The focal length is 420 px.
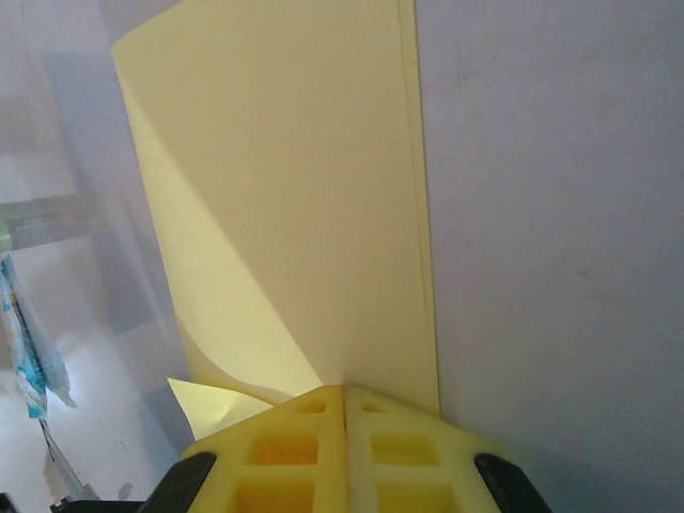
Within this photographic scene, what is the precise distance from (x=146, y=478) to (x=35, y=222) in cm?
17.9

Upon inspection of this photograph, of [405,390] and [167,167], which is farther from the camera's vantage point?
[167,167]

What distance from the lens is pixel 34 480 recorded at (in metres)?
0.604

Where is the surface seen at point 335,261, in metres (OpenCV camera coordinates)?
(-0.001, 0.001, 0.082)

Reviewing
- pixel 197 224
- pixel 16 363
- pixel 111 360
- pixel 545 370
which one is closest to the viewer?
pixel 545 370

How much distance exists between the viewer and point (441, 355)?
73 millimetres

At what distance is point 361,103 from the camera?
0.068m

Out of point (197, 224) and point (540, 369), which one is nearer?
point (540, 369)

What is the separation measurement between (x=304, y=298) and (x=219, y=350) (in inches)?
1.97

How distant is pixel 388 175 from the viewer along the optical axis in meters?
0.068

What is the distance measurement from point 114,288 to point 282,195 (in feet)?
0.465

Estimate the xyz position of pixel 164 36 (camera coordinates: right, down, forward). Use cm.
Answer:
(-4.4, -5.5, 10.4)

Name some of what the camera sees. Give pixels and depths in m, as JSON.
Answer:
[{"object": "packet", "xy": [24, 347], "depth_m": 0.430}, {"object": "paper", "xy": [290, 215], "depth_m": 0.087}]

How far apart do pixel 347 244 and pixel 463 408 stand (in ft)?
0.117

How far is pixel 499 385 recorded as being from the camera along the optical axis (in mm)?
67

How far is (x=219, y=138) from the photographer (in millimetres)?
97

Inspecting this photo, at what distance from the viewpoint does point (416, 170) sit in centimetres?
6.5

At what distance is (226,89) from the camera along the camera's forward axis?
91 millimetres
